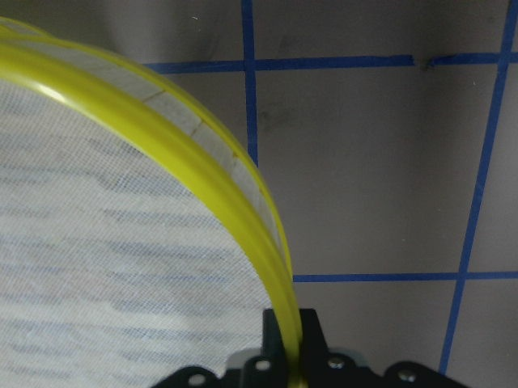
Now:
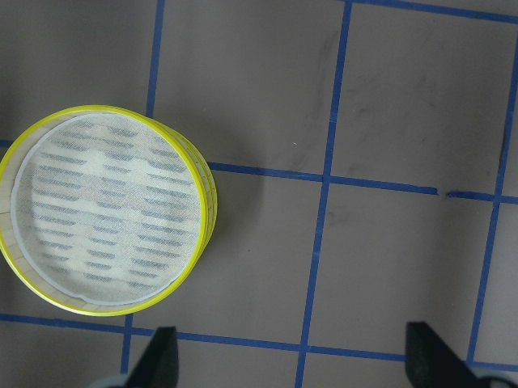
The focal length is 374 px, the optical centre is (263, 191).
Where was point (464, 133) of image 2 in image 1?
out of view
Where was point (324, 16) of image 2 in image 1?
out of view
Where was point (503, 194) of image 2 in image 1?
[513, 50]
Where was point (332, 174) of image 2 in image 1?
[256, 57]
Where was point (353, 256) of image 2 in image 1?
[302, 166]
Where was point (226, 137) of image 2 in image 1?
[96, 26]
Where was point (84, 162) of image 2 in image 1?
out of view
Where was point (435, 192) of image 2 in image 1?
[411, 62]
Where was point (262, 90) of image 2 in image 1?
out of view
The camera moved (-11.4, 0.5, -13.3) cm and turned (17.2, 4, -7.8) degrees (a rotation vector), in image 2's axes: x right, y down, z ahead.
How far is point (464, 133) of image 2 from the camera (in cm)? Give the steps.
Match in image 1: out of view, so can't triangulate
Depth ≈ 50.3 cm
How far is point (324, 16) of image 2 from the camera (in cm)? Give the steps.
Match in image 1: out of view, so can't triangulate
Depth ≈ 48.8 cm
